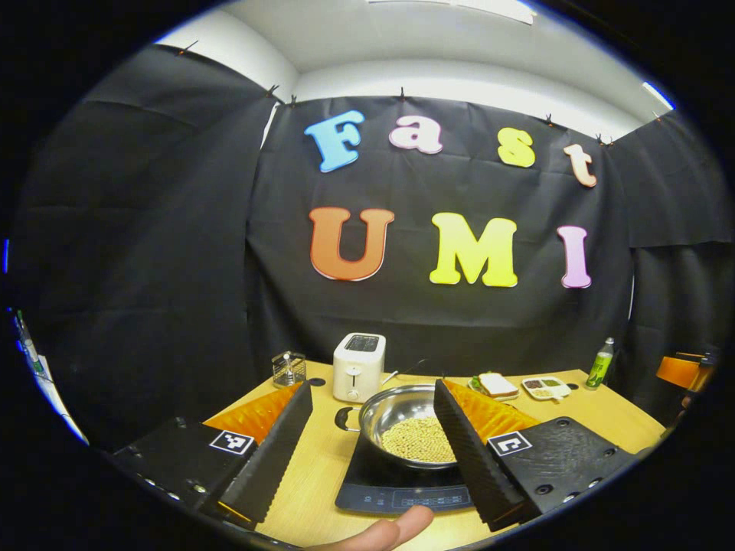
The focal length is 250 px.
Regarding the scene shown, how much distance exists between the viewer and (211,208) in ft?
2.336

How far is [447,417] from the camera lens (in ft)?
0.366

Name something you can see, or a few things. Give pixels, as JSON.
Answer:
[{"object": "black glass induction cooktop", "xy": [393, 490]}]

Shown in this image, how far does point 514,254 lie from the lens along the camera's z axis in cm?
79.7

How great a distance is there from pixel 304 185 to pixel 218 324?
0.674m

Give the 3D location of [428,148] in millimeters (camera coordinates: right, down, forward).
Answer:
(241, -591, 856)

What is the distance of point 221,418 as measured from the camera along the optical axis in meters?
0.082

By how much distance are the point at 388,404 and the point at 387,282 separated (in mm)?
510

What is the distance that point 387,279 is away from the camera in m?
0.854

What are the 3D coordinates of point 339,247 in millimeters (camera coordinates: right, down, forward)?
(-101, -114, 871)

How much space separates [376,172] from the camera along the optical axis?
877mm

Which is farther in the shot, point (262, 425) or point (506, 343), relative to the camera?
point (506, 343)

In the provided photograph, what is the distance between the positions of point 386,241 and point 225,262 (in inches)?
23.13

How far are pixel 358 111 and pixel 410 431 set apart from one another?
1.317 m

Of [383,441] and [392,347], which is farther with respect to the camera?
[392,347]

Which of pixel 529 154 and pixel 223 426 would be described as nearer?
pixel 223 426

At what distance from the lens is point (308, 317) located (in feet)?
2.771

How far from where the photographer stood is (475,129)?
0.825 m
